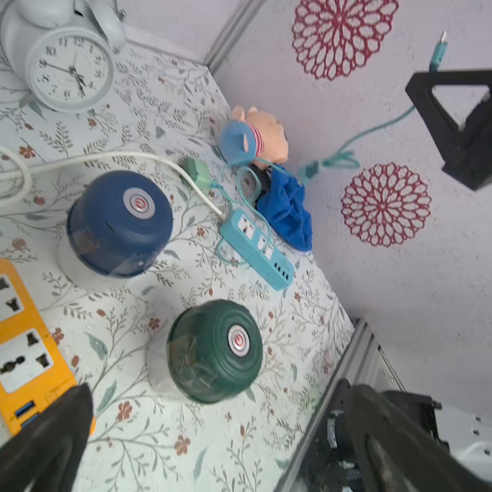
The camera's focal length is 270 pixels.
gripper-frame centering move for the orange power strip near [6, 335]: left by 6.7 inches and down by 2.7 inches
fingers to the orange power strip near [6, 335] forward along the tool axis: 3.9 inches
